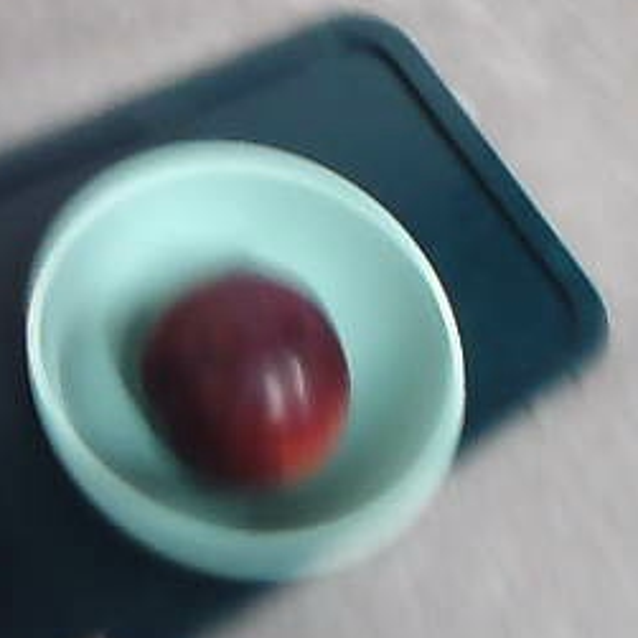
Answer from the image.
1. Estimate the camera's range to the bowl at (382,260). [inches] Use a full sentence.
The bowl at (382,260) has a depth from the camera of 14.1 in.
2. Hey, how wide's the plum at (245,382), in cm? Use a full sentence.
The plum at (245,382) is approximately 5.8 cm in width.
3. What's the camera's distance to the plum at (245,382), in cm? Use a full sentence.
The estimated depth of the plum at (245,382) from the camera is 32.3 cm.
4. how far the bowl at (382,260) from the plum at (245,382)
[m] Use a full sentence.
As the crow flies, the bowl at (382,260) to the plum at (245,382) is 0.064 m.
